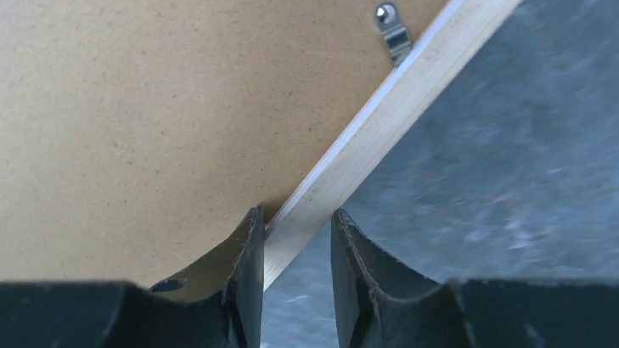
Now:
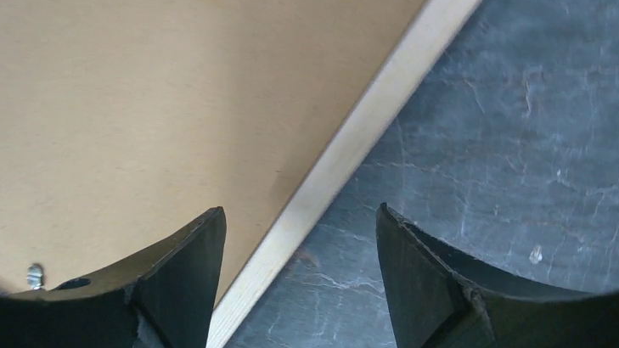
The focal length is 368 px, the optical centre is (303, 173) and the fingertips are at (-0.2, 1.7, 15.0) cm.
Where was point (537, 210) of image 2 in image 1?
[275, 318]
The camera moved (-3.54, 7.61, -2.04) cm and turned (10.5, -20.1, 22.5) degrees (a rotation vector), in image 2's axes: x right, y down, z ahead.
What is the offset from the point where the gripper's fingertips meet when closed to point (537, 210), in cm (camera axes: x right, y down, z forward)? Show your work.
Match in image 1: (275, 318)
Lens distortion: small
Corrected for the turn = (275, 318) rotated by (-10.5, 20.1, -22.5) degrees = (492, 387)
Parallax in y = 387 - 210 = 177 px
Pixels from centre = 387 - 173 = 214 px
Depth = (focal length * move down - pixels from centre * move ahead) / parallax = (368 * 7.61 - 214 * (-2.04)) / 177 = (2800.48 - (-436.56)) / 177 = 3237.04 / 177 = 18.3 cm
Right of the camera ≈ 11.8 cm
Down from the camera ≈ 1.9 cm
Offset = (right, down, depth) - fingertips = (11.8, 1.9, 18.3) - (-0.2, 1.7, 15.0) = (12.0, 0.2, 3.3) cm
Is that point where the fingertips would close? no
